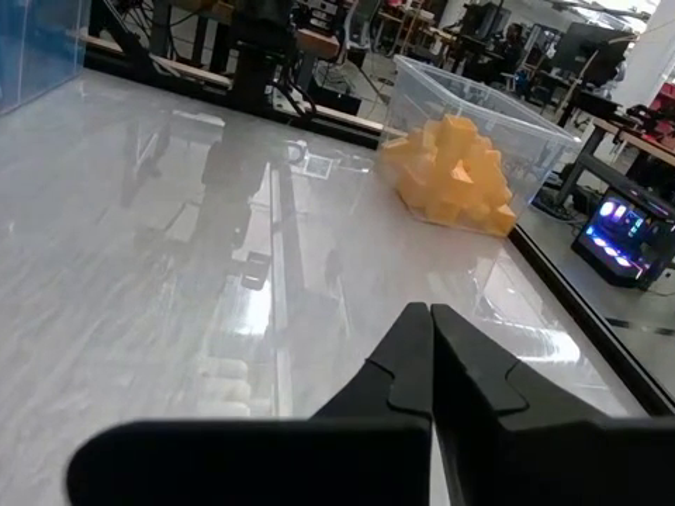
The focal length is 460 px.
The range from the camera to the yellow blocks at pixel column 454, row 174 is 52.1 centimetres.
The range from the camera to pixel column 121, row 172 is 39.7 centimetres.
The range from the camera to pixel column 58, row 429 is 20.5 centimetres.
The range from the camera to pixel column 432, row 222 is 53.4 centimetres.
